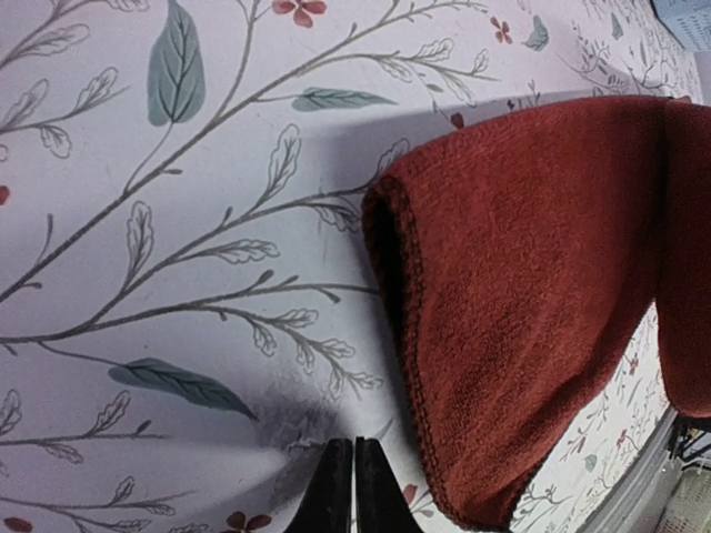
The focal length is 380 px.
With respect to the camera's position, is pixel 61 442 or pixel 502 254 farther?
pixel 502 254

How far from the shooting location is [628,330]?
6.51 inches

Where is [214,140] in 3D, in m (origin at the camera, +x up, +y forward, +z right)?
(0.026, 0.076, -0.030)

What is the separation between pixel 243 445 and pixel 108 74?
0.091 m

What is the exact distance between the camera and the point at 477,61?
0.113 meters

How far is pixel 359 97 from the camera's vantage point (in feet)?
0.301

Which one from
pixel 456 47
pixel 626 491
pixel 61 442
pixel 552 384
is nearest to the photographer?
pixel 61 442

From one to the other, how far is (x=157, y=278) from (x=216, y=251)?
14 millimetres

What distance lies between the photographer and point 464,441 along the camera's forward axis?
0.358ft

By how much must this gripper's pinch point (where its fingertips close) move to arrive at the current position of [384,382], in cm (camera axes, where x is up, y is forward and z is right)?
(1.8, 0.7, 0.9)

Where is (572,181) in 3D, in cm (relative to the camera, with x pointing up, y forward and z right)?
(3.2, 13.2, 8.8)

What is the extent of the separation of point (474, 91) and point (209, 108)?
8.4cm

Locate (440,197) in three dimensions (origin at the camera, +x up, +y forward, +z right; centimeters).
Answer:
(1.5, 8.4, 2.0)

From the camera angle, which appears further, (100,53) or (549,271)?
(549,271)

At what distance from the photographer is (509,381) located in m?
0.118

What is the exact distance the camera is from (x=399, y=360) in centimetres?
9.3

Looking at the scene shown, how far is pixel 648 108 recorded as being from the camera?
0.167 metres

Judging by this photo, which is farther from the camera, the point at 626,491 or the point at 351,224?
the point at 626,491

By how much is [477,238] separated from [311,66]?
0.215 ft

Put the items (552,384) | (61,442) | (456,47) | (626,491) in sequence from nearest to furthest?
(61,442) < (456,47) < (552,384) < (626,491)

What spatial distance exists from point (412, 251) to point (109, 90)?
7.4 centimetres

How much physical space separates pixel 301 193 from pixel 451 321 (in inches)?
2.12

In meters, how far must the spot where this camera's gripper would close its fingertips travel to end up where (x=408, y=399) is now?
0.023

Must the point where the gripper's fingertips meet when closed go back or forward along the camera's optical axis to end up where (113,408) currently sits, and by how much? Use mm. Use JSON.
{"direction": "back", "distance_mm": 26}

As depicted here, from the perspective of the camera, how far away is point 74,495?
0.061m

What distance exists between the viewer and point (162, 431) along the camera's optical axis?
73mm

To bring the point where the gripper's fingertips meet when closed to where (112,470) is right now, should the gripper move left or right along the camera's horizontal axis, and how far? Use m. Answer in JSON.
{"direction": "left", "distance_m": 0.056}
